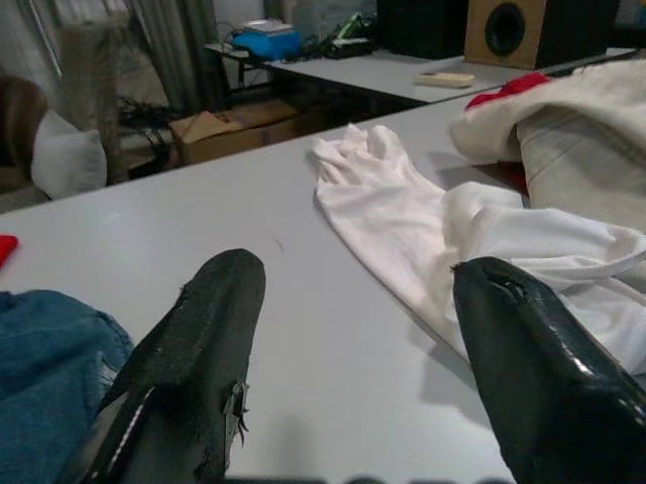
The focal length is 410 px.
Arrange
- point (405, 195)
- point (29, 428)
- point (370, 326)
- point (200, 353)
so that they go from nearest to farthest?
1. point (200, 353)
2. point (29, 428)
3. point (370, 326)
4. point (405, 195)

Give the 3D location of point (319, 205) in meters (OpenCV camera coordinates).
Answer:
(-0.006, -0.045, 0.459)

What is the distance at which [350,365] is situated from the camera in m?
0.262

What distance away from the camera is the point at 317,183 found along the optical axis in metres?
0.511

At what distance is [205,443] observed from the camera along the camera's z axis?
0.066 metres

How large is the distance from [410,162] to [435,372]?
281 mm

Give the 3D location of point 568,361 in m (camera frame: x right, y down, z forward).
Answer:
(0.037, 0.017, 0.062)

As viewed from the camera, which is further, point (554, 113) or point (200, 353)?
point (554, 113)

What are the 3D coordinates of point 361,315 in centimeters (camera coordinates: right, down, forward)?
(2.7, 5.1, 30.0)

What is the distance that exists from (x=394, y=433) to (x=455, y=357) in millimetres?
67

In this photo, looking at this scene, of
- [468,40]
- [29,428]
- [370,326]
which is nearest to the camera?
[29,428]

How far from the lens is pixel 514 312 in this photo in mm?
74

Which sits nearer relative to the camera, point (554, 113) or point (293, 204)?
point (554, 113)

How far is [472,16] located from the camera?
3.245 feet

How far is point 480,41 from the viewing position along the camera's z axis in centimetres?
99.0

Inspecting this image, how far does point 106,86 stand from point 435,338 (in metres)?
1.137

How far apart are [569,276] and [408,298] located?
107 mm

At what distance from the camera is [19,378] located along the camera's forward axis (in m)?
0.237

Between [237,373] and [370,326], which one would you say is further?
[370,326]

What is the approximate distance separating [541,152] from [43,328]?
40.3 cm

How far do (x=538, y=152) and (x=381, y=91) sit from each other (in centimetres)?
56.4

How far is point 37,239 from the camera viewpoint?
441 millimetres

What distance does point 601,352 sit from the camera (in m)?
0.063
